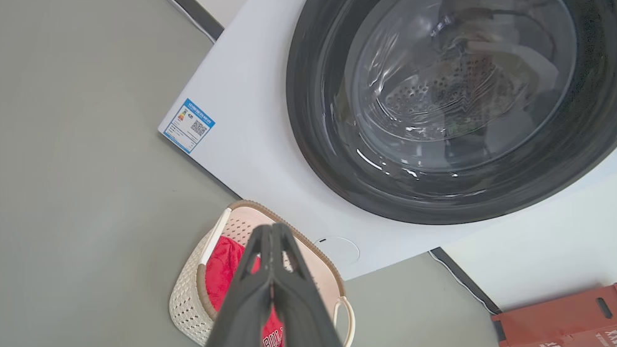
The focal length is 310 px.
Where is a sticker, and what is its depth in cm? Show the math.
Pixel: (192, 124)
Edges: (175, 115), (201, 138)
Size in the image = √((201 − 175)² + (138 − 115)²) = 35 px
Physical size ≈ 7.0 cm
Depth = focal length × physical size / size in the image = 310 × 7.0 / 35 = 62.0 cm
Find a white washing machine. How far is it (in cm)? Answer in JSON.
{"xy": [405, 101], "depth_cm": 52.8}
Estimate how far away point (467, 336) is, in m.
1.403
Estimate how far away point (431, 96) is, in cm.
51.4
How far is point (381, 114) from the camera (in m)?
0.543
